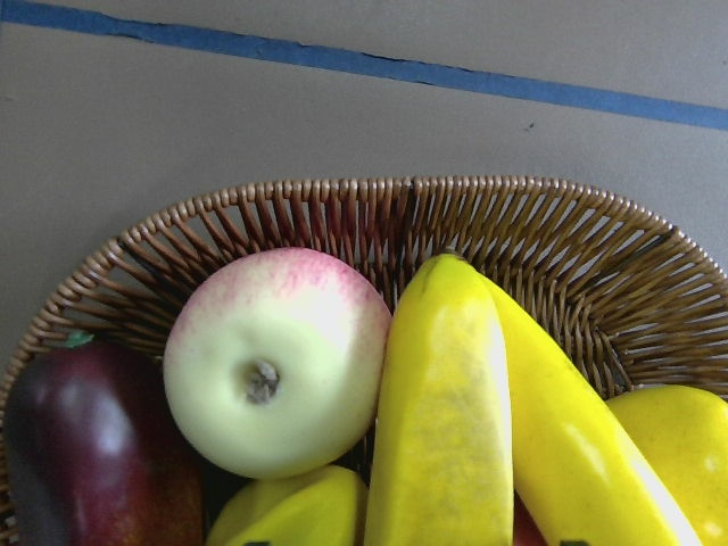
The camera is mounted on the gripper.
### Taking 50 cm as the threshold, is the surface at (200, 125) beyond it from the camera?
No.

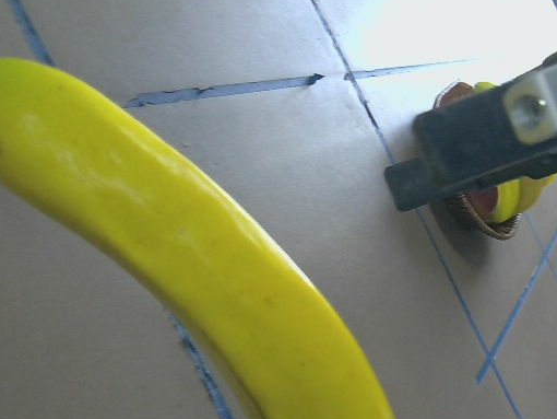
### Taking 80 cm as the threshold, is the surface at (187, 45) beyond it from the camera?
No.

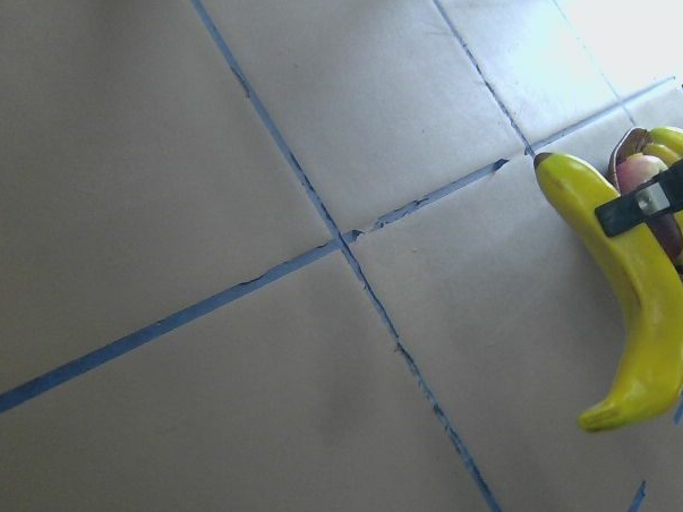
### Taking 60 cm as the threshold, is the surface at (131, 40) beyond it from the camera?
No.

